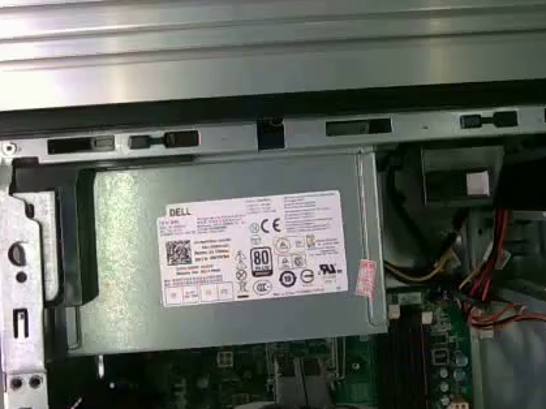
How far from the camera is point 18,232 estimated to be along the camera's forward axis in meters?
0.198

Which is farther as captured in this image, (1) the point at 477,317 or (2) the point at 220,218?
(1) the point at 477,317

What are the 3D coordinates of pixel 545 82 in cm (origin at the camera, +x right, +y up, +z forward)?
(11.4, 5.1, 21.4)

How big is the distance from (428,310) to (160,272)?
8.53 inches

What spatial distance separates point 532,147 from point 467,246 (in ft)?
0.320

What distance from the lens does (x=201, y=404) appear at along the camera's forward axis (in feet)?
1.155

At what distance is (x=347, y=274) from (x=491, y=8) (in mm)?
280

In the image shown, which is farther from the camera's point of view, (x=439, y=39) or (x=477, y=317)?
(x=439, y=39)

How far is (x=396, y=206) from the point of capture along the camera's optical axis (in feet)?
1.217

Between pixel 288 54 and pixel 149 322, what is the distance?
237 mm

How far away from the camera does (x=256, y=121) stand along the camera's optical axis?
0.206 metres

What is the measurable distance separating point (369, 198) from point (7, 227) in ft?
0.479

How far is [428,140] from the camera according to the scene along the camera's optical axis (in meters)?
0.212

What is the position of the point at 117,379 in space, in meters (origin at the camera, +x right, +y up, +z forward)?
(-0.099, -0.111, 0.330)

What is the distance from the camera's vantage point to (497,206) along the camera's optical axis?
1.118 ft

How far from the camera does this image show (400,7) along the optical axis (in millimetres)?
382

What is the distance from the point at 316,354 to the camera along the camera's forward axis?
35.7cm

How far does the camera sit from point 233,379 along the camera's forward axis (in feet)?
1.160

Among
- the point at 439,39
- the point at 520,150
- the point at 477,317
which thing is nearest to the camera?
the point at 520,150

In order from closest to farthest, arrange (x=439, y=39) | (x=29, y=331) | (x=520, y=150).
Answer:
1. (x=29, y=331)
2. (x=520, y=150)
3. (x=439, y=39)

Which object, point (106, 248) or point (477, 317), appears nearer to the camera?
point (106, 248)

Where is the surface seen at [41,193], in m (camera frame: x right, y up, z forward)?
(-0.091, 0.004, 0.200)

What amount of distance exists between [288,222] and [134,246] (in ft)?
0.213
